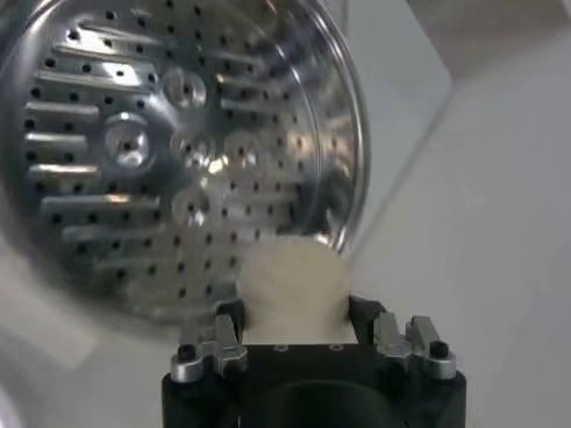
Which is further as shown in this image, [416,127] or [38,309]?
[416,127]

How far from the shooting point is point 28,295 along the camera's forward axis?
394 mm

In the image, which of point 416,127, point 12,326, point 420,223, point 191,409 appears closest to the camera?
point 191,409

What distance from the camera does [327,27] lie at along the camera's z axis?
0.35 m

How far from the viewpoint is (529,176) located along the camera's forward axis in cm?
58.0

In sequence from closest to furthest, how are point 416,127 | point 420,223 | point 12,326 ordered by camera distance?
point 12,326 < point 420,223 < point 416,127

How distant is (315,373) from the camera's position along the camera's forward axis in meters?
0.14

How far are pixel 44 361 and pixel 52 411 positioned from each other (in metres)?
0.05

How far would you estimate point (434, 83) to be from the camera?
0.78 metres

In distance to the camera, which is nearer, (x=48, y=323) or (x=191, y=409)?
(x=191, y=409)

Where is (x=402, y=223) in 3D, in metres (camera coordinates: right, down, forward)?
(0.196, 0.017, 0.640)

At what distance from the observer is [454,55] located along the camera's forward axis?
791 mm

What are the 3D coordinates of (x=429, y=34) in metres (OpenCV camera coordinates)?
(0.299, -0.373, 0.799)

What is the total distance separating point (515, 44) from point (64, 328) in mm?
807

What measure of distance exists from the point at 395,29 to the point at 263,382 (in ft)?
2.44

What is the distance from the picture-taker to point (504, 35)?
0.71 m

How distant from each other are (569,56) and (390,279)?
43.1 cm

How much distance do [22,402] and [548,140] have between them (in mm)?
748

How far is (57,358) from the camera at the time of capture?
403 millimetres

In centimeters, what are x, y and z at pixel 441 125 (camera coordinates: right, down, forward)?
(28.4, -16.2, 70.1)

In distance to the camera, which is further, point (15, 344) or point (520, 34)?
point (520, 34)

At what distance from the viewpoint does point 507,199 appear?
23.31 inches

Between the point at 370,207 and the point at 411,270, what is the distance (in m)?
0.12
